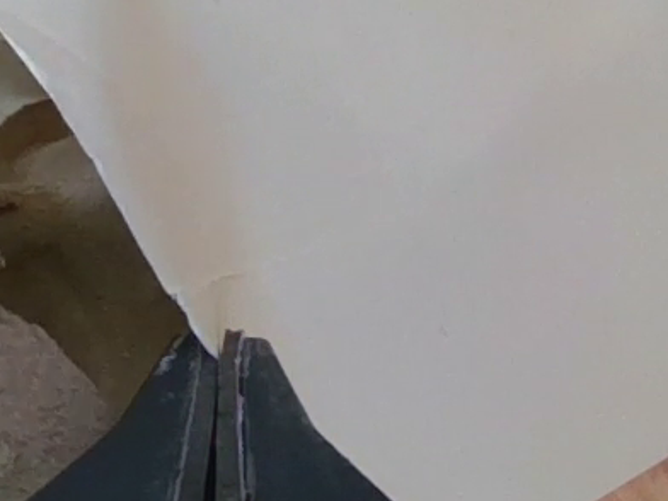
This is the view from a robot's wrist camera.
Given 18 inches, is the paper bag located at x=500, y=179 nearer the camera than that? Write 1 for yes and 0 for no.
1

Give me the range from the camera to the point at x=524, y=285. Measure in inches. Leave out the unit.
7.9

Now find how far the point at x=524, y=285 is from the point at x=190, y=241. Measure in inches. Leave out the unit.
2.8

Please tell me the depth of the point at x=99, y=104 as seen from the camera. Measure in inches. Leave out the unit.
6.0

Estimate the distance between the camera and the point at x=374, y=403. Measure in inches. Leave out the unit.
6.8

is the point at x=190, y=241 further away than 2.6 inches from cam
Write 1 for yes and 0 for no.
1

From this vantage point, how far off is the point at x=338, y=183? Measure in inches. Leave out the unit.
7.1

